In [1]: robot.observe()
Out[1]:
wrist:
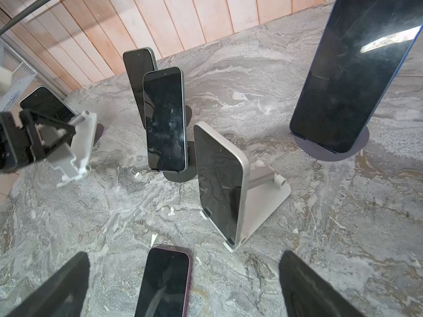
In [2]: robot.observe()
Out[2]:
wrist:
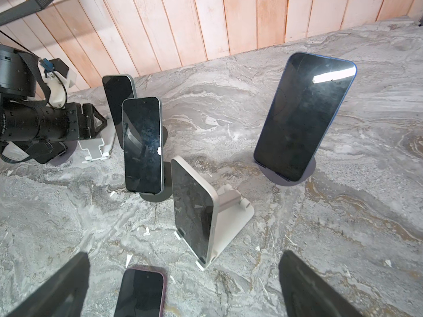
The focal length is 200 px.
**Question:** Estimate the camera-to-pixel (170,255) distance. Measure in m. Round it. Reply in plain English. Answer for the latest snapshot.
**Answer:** Close to 0.31 m.

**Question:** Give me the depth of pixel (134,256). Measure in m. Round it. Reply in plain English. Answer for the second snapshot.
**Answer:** Around 0.32 m.

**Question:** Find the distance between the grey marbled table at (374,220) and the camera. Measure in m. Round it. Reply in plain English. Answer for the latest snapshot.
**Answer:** 0.29 m or so.

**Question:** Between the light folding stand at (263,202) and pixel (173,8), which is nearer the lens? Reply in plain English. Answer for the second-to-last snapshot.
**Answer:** The light folding stand at (263,202) is nearer the lens.

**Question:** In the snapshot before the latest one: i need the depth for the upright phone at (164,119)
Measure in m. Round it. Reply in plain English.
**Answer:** The camera is 0.30 m from the upright phone at (164,119).

